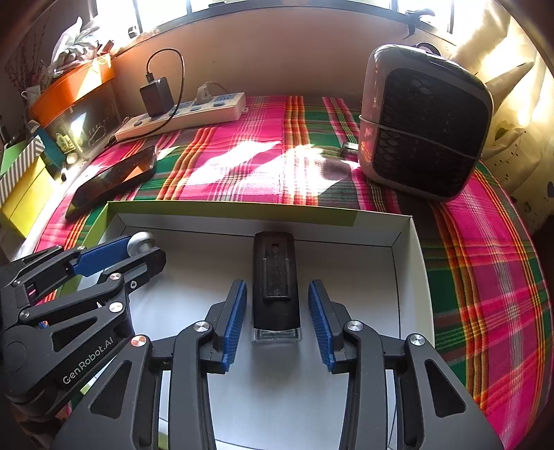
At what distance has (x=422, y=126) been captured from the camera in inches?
4.62

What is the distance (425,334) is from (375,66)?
0.177m

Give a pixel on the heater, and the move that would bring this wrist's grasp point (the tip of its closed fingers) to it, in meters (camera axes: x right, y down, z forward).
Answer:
(426,121), offset (0.111, -0.119, -0.016)

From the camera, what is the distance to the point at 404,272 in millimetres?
116

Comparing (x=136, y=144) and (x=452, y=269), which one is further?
(x=136, y=144)

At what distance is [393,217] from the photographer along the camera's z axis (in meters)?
0.117

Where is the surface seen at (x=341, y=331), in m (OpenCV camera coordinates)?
(0.025, 0.038, 0.072)

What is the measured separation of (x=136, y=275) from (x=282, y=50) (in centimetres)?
43.6

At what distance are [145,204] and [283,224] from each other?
106mm

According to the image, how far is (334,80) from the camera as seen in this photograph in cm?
33.2

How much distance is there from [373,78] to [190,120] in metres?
0.271

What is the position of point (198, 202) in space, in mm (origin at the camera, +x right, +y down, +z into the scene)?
(-50, -20, 134)

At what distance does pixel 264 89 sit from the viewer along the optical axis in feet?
1.223

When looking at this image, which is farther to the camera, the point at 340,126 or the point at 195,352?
the point at 340,126

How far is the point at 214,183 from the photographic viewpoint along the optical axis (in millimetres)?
198

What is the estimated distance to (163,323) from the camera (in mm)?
120

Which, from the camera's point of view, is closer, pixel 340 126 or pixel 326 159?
pixel 326 159

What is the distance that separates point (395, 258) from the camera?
132 mm
